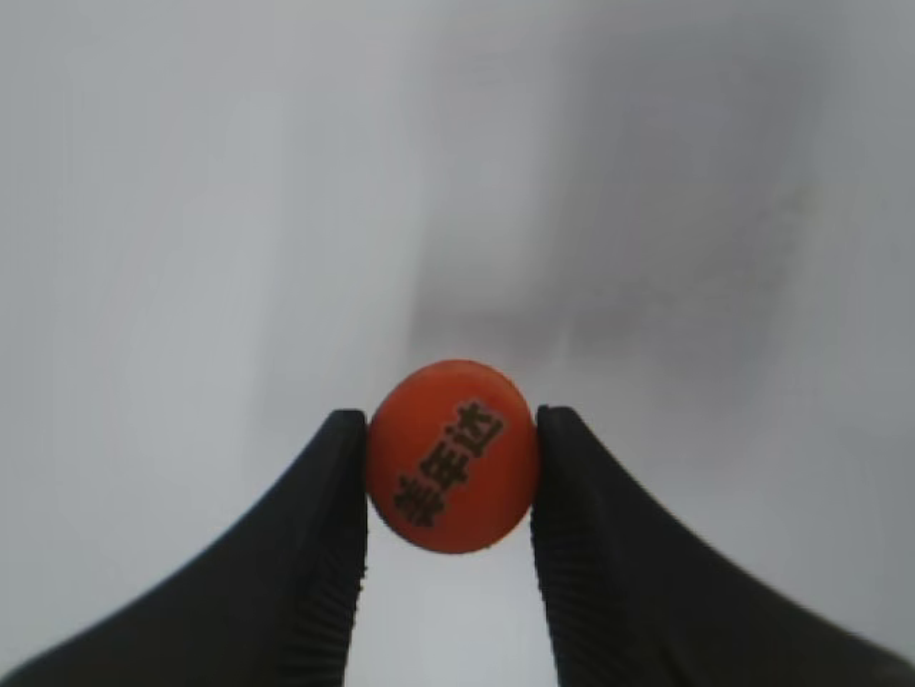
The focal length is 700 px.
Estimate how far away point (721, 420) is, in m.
0.148
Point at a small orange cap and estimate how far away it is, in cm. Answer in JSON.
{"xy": [451, 455], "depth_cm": 11.2}
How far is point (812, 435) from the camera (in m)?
0.146
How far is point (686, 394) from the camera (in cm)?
14.9
